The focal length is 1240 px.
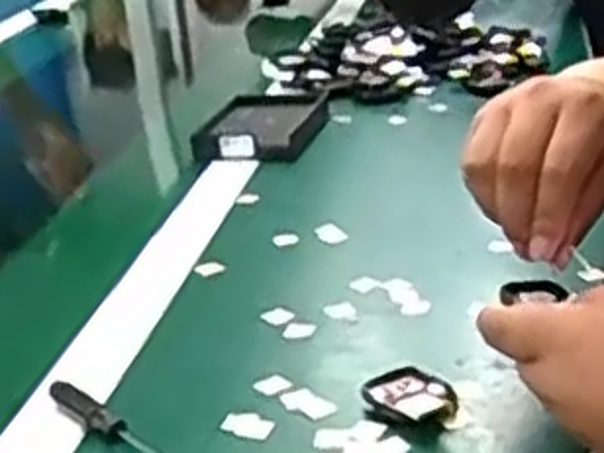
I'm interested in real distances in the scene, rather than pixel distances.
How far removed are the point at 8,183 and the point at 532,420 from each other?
1550 mm

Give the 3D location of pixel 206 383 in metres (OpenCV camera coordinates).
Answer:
(-0.050, 0.085, 0.682)

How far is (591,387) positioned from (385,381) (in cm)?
14.0

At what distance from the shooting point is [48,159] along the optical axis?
2.198 meters

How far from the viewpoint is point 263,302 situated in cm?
78.6

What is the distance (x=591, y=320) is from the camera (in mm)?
531

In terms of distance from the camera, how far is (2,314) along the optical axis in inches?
84.76

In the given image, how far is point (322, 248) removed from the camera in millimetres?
870

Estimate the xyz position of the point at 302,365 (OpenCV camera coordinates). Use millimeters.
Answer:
(1, 78, 697)

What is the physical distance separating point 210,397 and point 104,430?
6.1 cm

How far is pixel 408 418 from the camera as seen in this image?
0.610 meters

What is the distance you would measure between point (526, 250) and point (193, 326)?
22.1 cm

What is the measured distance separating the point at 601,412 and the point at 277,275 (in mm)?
330

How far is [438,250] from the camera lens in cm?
85.1

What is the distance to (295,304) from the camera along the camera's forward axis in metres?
0.779

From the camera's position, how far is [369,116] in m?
1.218

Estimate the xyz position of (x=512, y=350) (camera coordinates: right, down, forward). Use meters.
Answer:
(0.098, 0.058, 0.571)
